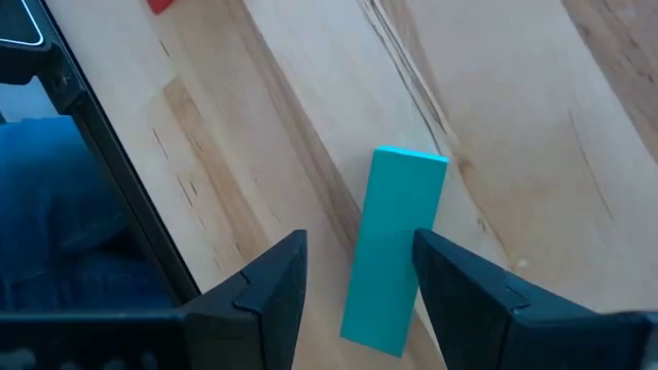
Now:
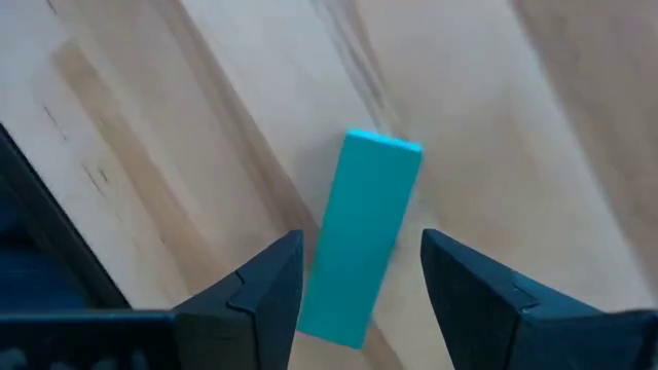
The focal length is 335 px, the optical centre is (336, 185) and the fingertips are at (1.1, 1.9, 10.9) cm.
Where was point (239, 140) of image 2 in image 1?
[306, 154]
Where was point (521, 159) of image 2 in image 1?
[587, 179]
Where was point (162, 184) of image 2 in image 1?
[240, 195]
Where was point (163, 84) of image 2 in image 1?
[246, 108]
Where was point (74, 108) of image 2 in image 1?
[175, 131]
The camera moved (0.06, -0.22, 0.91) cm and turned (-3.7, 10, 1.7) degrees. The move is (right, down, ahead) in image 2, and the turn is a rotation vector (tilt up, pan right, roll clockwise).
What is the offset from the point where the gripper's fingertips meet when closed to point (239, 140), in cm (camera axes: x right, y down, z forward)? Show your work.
Same point in image 1: (306, 154)
Lens distortion: small
Corrected for the turn = (306, 154) rotated by (3.7, -10, -1.7) degrees = (244, 132)
Disparity in y = 132 - 140 = -8 px, too small to triangulate
Estimated depth: about 12.2 cm
Right of the camera = (x - centre x) * depth / focal length = (239 - 336) * 12.2 / 335 = -3.5 cm
Down from the camera = (y - centre y) * depth / focal length = (140 - 185) * 12.2 / 335 = -1.6 cm
Offset = (right, down, depth) - fingertips = (-3.5, -1.6, 12.2) - (1.1, 1.9, 10.9) = (-4.6, -3.5, 1.3) cm
Between the fingers? no
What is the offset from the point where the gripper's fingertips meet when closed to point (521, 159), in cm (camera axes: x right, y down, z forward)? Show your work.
Same point in image 1: (587, 179)
Lens distortion: small, but there's too little parallax to triangulate reliably
Estimated depth: about 10.8 cm
Right of the camera = (x - centre x) * depth / focal length = (521 - 336) * 10.8 / 335 = 6.0 cm
Down from the camera = (y - centre y) * depth / focal length = (159 - 185) * 10.8 / 335 = -0.8 cm
Offset = (right, down, depth) - fingertips = (6.0, -0.8, 10.8) - (1.1, 1.9, 10.9) = (4.9, -2.7, -0.1) cm
Between the fingers? no
